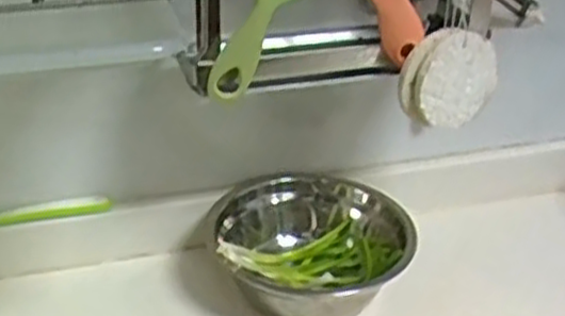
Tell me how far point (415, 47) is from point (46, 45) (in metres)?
0.27

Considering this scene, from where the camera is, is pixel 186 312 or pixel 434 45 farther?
pixel 186 312

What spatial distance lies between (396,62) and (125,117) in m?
0.24

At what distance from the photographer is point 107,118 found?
2.259 ft

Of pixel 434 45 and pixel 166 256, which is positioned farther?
pixel 166 256

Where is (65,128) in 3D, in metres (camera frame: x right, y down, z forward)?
(-0.190, -0.026, 0.683)

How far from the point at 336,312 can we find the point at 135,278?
0.18m

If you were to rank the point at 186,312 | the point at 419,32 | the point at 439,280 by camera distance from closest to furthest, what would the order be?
the point at 419,32, the point at 186,312, the point at 439,280

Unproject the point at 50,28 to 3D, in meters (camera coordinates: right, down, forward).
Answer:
(-0.139, -0.078, 0.465)

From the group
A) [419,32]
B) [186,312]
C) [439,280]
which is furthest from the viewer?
[439,280]

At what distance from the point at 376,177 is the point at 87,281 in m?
0.30

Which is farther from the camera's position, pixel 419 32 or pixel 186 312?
pixel 186 312

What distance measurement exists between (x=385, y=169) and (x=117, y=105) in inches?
10.87

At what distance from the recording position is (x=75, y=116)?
2.231ft

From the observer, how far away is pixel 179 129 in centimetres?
71.1

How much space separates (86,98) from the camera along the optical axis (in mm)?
675

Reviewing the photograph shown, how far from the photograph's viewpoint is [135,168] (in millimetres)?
718

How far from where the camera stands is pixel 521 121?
1.15 metres

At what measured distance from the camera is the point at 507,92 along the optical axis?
1049mm

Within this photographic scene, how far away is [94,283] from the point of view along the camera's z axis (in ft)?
2.18

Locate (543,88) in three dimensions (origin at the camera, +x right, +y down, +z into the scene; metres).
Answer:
(0.329, -0.088, 1.015)

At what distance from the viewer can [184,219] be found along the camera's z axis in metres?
0.74

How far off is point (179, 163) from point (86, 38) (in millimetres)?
269
